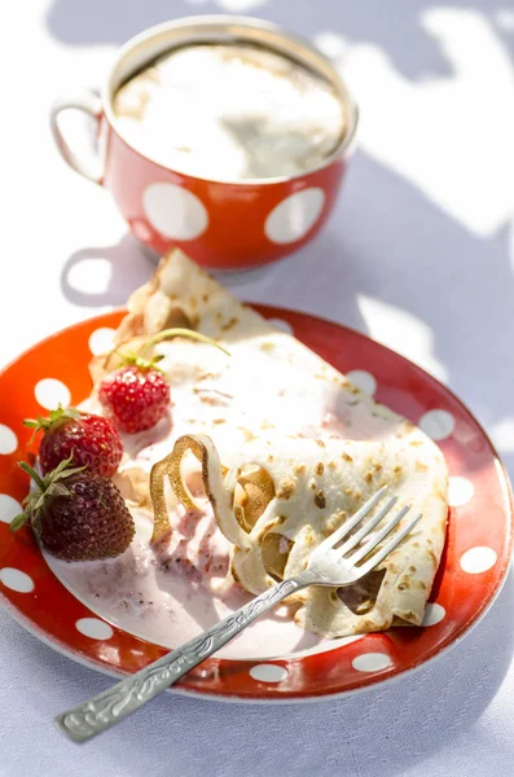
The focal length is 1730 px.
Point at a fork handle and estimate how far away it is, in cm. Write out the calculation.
Location: (167, 670)
Edge pixels: (66, 734), (307, 576)
Size in pixels = sqrt((307 - 66)^2 + (734 - 576)^2) = 288 px
Actual size: about 9.6 cm
Depth = focal length * actual size / size in pixels = 1730 * 9.6 / 288 = 57.7 cm
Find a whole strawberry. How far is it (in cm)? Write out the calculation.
Location: (143, 385)
Edge pixels: (114, 418), (189, 329)
Size in pixels = sqrt((189 - 114)^2 + (418 - 329)^2) = 116 px
Actual size: about 4.7 cm
Depth = focal length * actual size / size in pixels = 1730 * 4.7 / 116 = 70.1 cm
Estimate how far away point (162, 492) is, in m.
0.654
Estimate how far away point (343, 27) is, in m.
1.003
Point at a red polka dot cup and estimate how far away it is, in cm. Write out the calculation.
Location: (206, 200)
Edge pixels: (64, 99), (320, 228)
Size in pixels = sqrt((320 - 64)^2 + (228 - 99)^2) = 287 px
Actual size: about 12.7 cm
Depth = focal length * actual size / size in pixels = 1730 * 12.7 / 287 = 76.6 cm
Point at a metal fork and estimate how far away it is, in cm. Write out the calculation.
Location: (224, 631)
Edge pixels: (66, 734), (408, 509)
Size in pixels = sqrt((408 - 66)^2 + (734 - 509)^2) = 409 px
Actual size: about 13.9 cm
Depth = focal length * actual size / size in pixels = 1730 * 13.9 / 409 = 58.8 cm
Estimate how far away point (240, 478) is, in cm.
66.7
